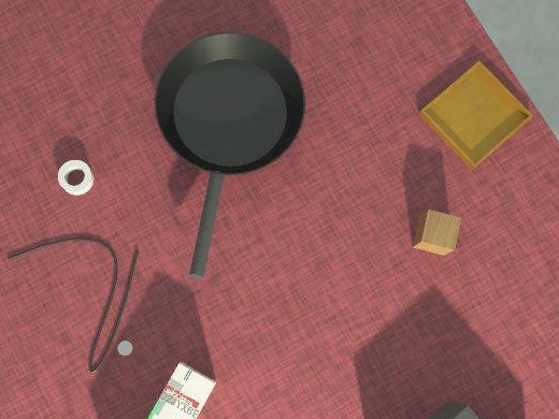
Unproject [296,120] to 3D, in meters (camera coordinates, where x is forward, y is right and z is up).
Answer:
(1.063, 0.026, 0.141)

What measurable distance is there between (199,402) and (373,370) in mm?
277

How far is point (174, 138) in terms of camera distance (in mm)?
1054

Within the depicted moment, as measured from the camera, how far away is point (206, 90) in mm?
1094

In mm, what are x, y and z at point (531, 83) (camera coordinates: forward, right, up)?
(1894, 703, 351)

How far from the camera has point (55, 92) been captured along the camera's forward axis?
1.080 metres

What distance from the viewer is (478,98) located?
1.123 metres

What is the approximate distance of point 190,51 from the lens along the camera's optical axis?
1073mm

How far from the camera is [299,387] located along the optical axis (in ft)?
3.278

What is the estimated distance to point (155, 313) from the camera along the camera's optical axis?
3.313 feet

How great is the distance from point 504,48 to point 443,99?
0.913 meters

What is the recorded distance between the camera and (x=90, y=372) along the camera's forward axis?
979mm

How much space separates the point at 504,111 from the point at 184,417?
71.4 centimetres

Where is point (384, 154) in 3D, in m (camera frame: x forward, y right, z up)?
(1.093, 0.171, 0.090)

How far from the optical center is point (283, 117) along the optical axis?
109.2cm
